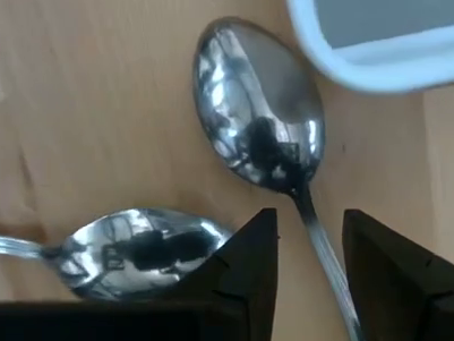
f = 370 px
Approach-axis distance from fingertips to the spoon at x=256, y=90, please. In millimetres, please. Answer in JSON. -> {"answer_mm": 23}
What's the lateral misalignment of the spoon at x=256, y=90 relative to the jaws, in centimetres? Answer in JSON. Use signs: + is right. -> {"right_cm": -1.7}
